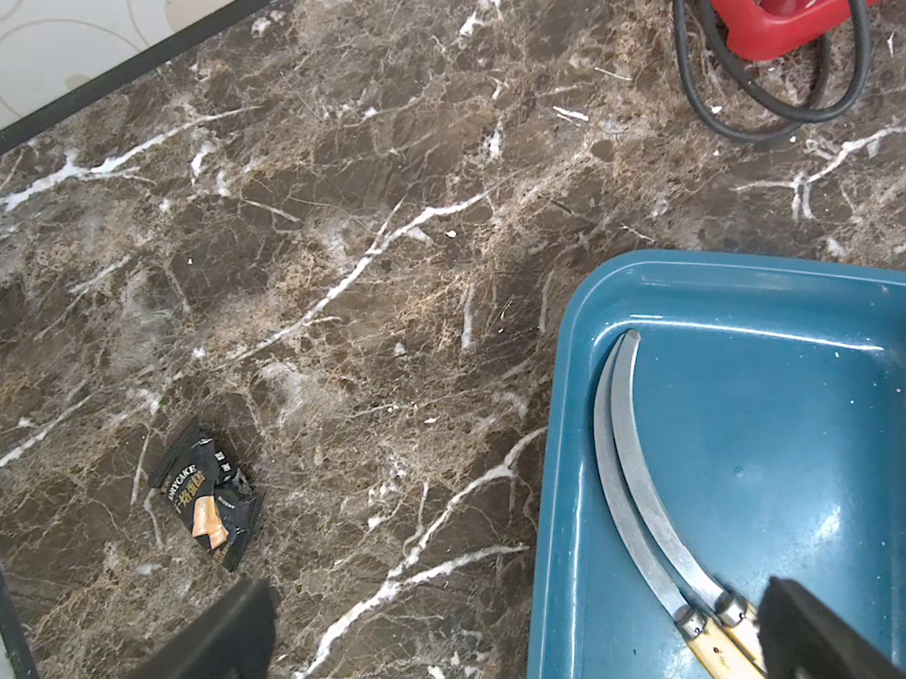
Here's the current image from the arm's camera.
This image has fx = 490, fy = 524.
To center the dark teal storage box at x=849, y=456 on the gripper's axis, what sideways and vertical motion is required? Right: 0.210 m, then down: 0.123 m.
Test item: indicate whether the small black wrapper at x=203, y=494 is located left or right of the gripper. Left.
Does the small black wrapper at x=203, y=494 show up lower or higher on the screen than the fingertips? Higher.
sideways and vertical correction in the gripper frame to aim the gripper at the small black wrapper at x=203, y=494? Left: 0.194 m, then down: 0.136 m.
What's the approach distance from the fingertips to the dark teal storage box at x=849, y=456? Roughly 0.181 m.
